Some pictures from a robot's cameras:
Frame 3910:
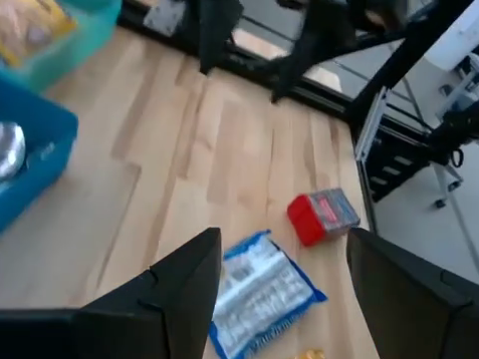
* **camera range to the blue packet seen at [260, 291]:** 343 mm
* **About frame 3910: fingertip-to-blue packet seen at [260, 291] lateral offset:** Left: 8 mm
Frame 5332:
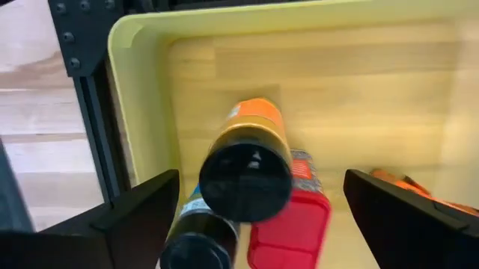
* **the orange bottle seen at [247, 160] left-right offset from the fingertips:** Left: 8 mm
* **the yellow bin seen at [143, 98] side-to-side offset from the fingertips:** Left: 83 mm
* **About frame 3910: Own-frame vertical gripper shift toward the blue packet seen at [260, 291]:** Down
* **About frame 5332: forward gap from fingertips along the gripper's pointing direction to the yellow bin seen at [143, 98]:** 80 mm
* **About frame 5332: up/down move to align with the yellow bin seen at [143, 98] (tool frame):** Up: 21 mm
